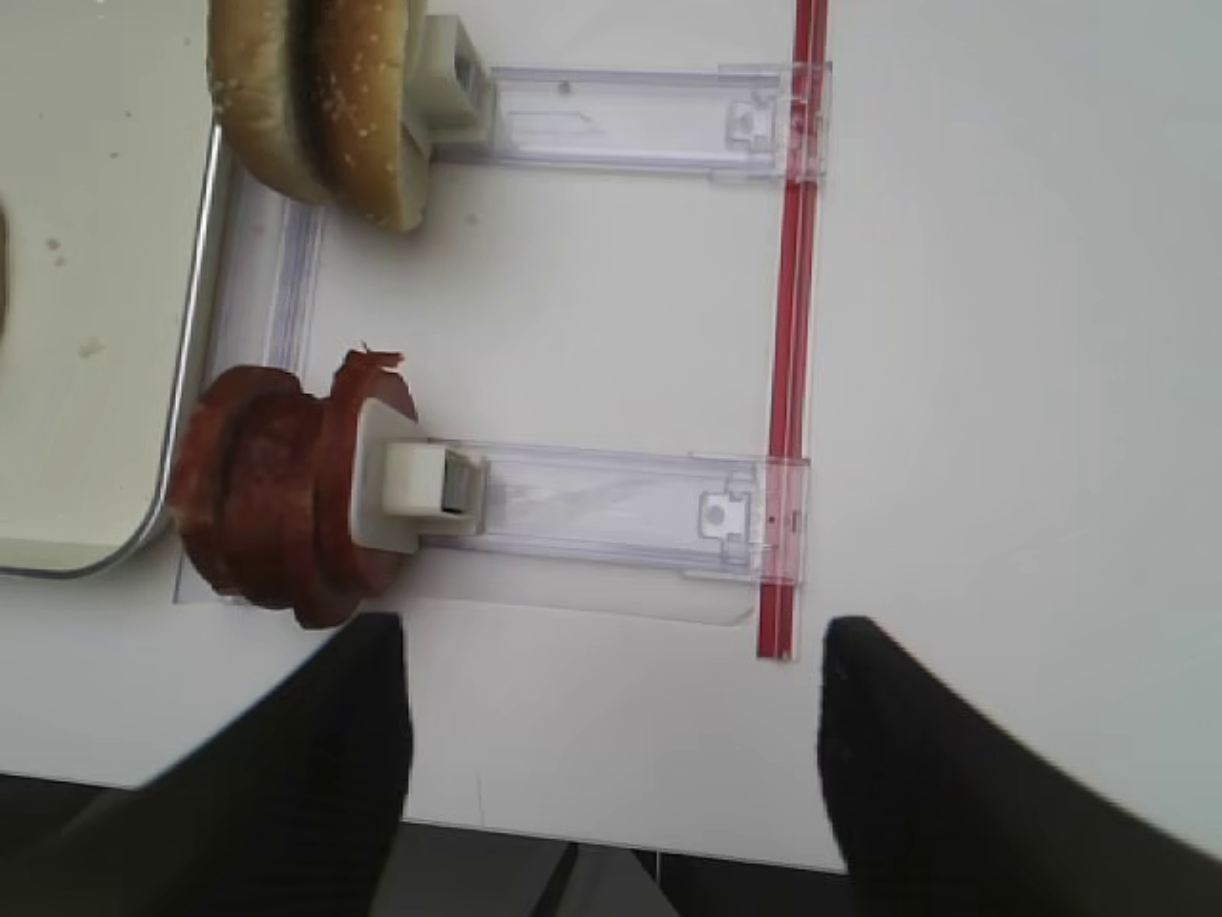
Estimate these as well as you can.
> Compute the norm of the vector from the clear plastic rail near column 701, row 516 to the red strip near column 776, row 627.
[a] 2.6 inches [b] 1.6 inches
b
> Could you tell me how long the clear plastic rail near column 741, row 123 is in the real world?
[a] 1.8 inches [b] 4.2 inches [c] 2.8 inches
b
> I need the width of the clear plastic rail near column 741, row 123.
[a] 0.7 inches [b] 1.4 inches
b
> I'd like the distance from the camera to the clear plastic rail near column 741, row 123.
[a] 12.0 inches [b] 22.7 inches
a
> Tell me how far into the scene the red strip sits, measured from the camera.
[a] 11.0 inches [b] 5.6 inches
a
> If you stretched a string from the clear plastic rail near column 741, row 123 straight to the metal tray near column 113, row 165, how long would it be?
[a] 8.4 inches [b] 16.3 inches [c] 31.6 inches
a
